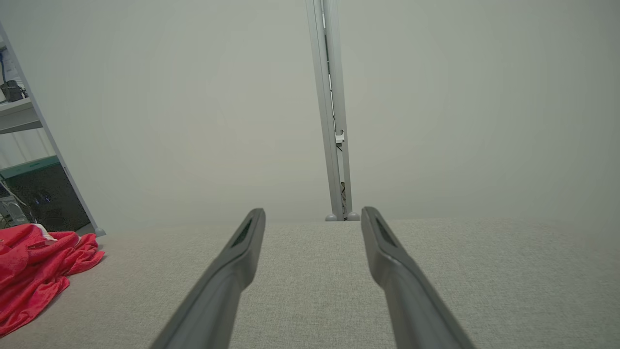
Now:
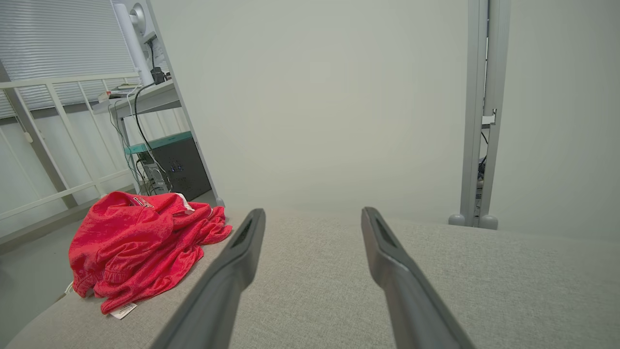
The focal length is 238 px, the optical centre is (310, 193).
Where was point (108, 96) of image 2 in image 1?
out of view
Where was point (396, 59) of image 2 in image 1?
[265, 88]
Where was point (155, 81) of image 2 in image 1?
[7, 98]
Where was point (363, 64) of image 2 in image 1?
[237, 91]
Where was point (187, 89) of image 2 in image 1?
[49, 109]
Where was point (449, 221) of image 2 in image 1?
[326, 220]
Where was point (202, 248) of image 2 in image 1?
[68, 278]
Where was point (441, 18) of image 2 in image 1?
[294, 58]
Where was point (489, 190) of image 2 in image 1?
[349, 192]
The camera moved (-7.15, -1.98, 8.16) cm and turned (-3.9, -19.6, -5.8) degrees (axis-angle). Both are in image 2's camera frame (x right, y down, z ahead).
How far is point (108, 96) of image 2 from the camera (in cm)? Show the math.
Same point in image 1: out of view, so can't triangulate
Depth ≈ 130.8 cm
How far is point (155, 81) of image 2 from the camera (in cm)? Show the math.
Same point in image 1: (7, 98)
Lens distortion: too large to triangulate
Depth ≈ 115.6 cm
